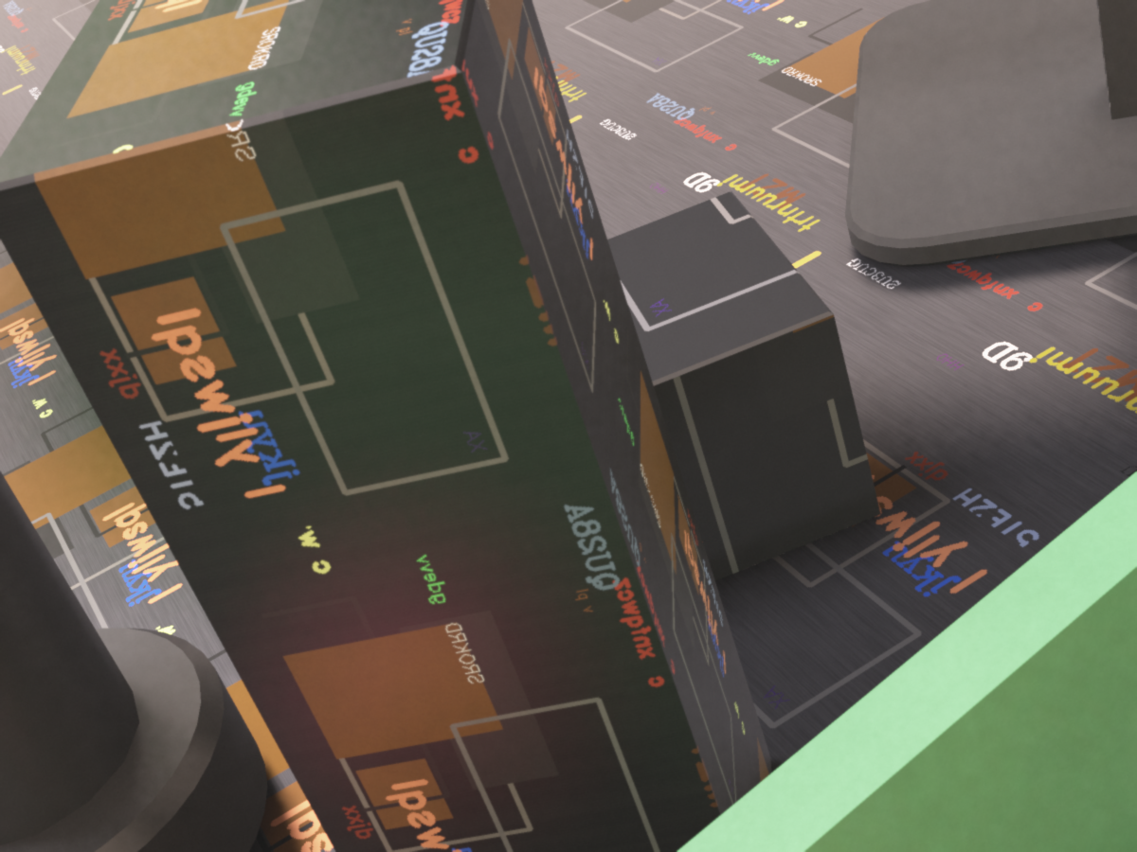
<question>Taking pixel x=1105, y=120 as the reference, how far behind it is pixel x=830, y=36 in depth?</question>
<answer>Pixel x=830, y=36 is farther by 5.0 inches.</answer>
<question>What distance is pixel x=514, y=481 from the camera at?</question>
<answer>10.1 inches.</answer>
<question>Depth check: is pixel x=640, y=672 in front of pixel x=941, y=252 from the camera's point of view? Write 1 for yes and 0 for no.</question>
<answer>1</answer>
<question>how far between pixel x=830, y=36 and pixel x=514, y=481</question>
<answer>They're about 17.9 inches apart.</answer>
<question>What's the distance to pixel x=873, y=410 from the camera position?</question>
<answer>18.7 inches or so.</answer>
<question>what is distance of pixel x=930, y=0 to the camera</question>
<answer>Looks like 25.5 inches.</answer>
